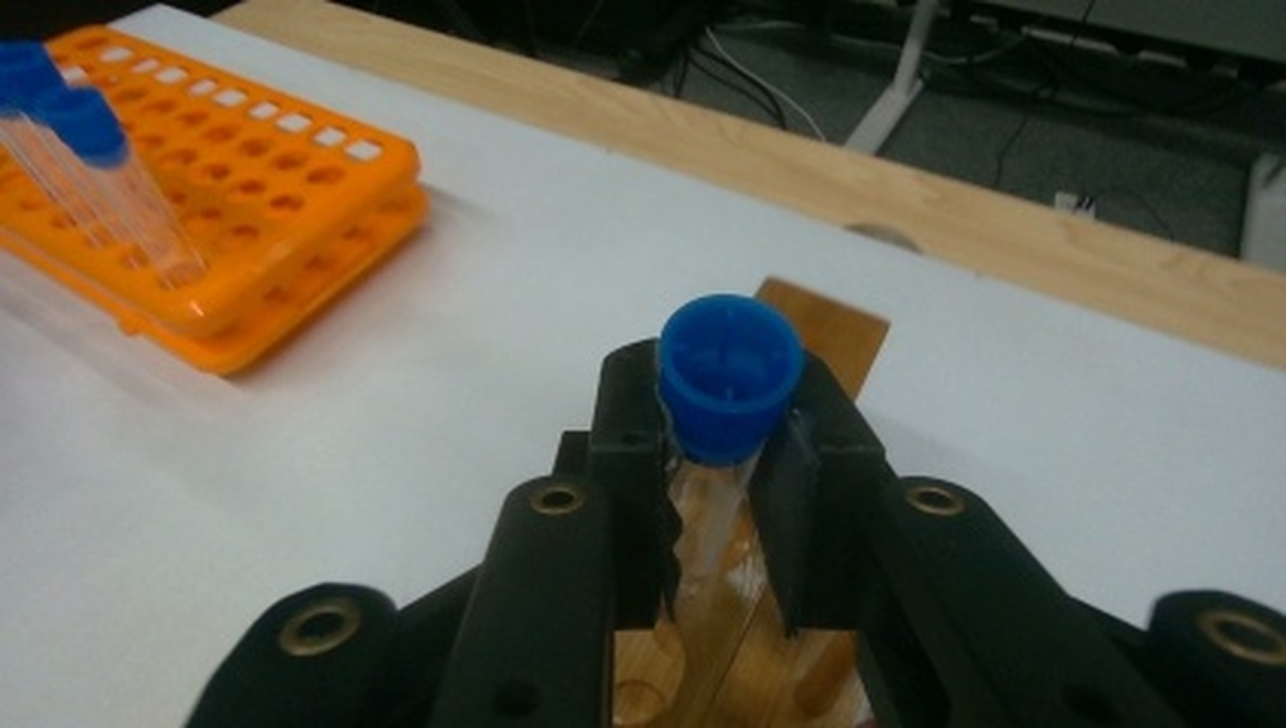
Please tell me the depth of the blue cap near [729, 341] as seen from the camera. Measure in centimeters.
9 cm or so.

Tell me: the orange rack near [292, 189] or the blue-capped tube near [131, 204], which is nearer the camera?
That's the blue-capped tube.

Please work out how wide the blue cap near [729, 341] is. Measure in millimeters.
roughly 17 mm

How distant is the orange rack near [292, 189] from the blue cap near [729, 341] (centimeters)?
25 cm or so.

